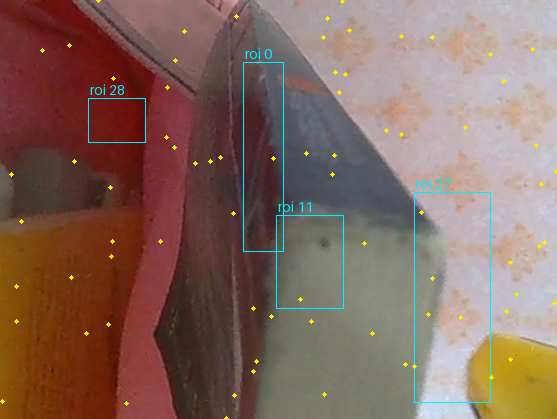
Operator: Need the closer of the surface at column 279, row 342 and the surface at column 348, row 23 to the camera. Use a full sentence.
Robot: Out of the surface at column 279, row 342 and the surface at column 348, row 23, closest to the camera is the surface at column 279, row 342.
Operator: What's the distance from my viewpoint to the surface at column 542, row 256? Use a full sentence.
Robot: The surface at column 542, row 256 appears at a camera distance of 0.639 m.
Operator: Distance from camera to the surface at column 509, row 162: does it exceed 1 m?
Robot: nope
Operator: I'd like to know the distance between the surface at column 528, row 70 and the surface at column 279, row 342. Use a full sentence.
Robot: The straight-line distance between the surface at column 528, row 70 and the surface at column 279, row 342 is 0.667 m.
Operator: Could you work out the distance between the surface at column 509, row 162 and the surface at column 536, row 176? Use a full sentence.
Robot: Between the surface at column 509, row 162 and the surface at column 536, row 176, the distance is 0.031 m.
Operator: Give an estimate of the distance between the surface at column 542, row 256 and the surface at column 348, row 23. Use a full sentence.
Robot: The Euclidean distance from the surface at column 542, row 256 to the surface at column 348, row 23 measures 0.319 m.
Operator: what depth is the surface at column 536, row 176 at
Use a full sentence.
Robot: The surface at column 536, row 176 is at a depth of 0.641 m.
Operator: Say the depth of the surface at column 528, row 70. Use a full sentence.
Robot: The distance from the camera to the surface at column 528, row 70 is 0.643 m.
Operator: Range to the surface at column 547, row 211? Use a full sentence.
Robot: In camera coordinates, the surface at column 547, row 211 has a depth of 0.638 m.
